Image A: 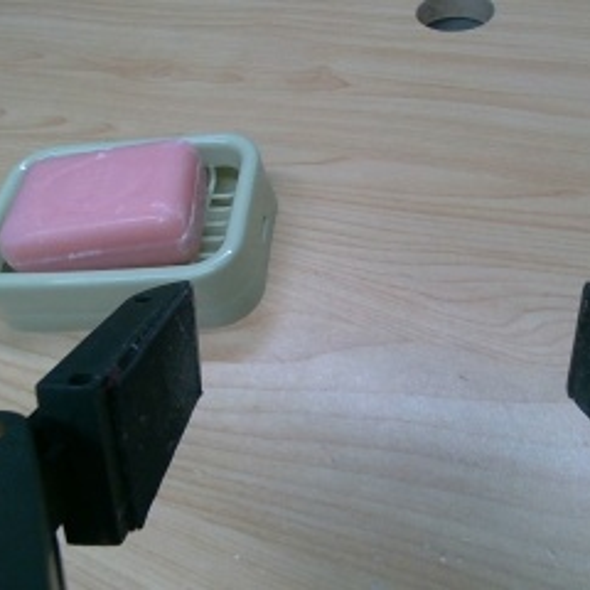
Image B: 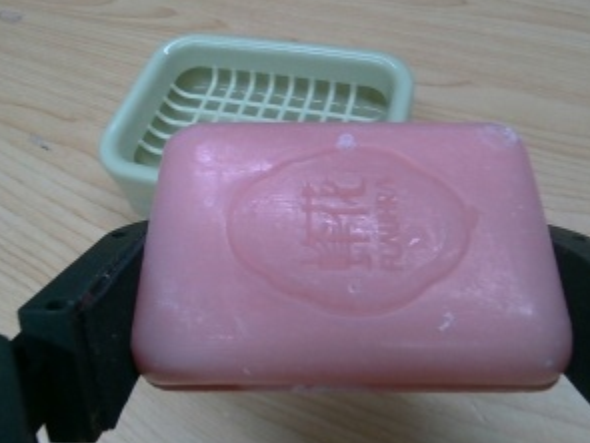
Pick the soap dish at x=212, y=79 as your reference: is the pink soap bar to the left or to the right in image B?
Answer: right
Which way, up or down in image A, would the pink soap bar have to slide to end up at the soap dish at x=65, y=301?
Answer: down
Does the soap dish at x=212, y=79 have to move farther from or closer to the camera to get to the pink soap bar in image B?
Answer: closer
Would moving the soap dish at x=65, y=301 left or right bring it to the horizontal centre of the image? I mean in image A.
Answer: right
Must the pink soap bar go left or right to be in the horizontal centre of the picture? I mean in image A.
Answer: right
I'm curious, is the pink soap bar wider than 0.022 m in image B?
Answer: yes
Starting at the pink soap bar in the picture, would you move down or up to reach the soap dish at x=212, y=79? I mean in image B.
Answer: up
